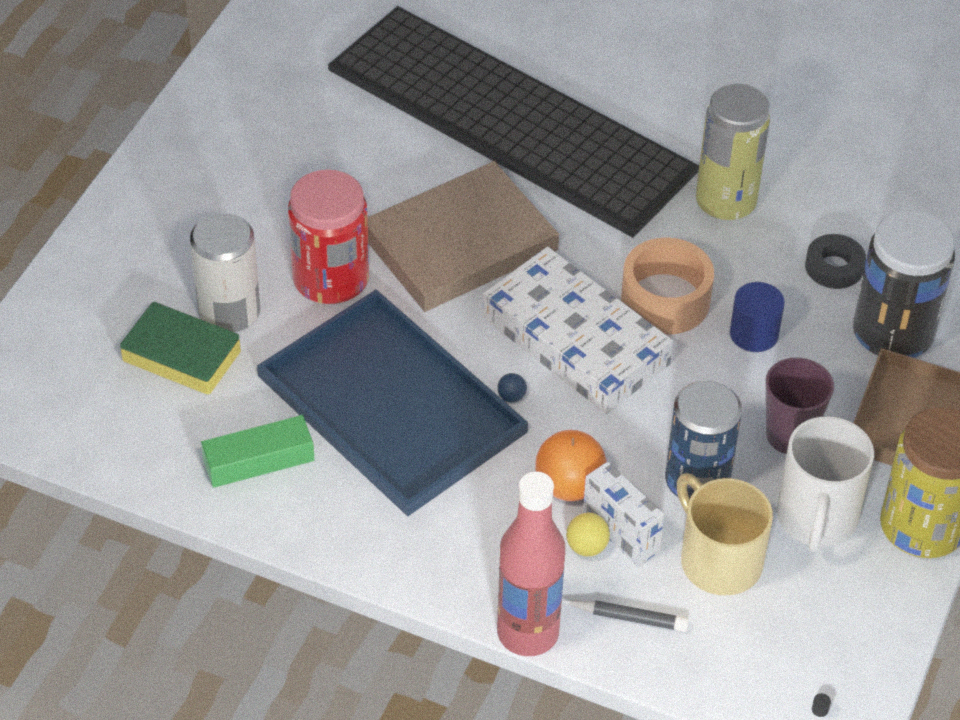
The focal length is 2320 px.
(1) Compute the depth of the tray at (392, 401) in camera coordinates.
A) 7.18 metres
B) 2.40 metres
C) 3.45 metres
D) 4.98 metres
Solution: B) 2.40 metres
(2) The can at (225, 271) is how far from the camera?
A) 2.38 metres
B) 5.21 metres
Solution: A) 2.38 metres
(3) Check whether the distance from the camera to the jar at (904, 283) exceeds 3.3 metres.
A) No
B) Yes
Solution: A) No
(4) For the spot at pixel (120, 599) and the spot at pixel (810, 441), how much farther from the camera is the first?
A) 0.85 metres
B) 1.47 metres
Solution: A) 0.85 metres
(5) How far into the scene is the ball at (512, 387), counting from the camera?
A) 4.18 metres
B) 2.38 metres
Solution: B) 2.38 metres
